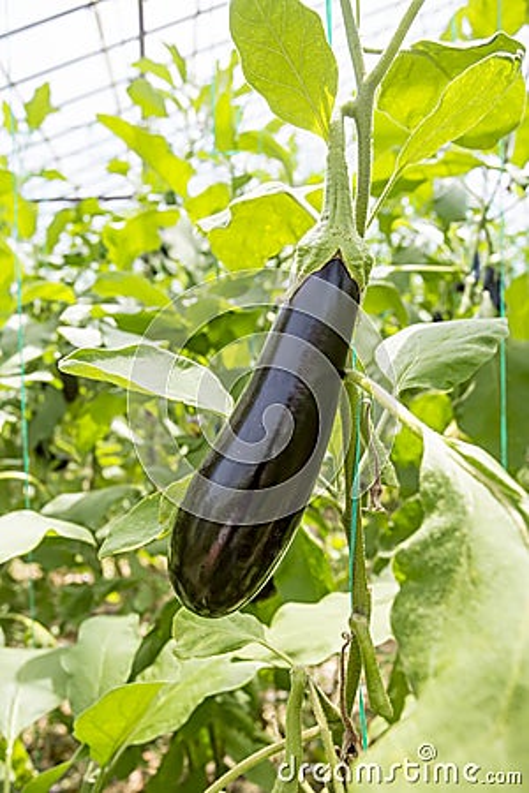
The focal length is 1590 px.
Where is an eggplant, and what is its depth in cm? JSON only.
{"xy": [265, 452], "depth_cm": 75.9}
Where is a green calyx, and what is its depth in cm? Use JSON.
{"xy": [335, 221], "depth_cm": 80.1}
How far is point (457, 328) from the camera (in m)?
0.972
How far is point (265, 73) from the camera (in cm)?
88.2
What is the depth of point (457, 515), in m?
0.692
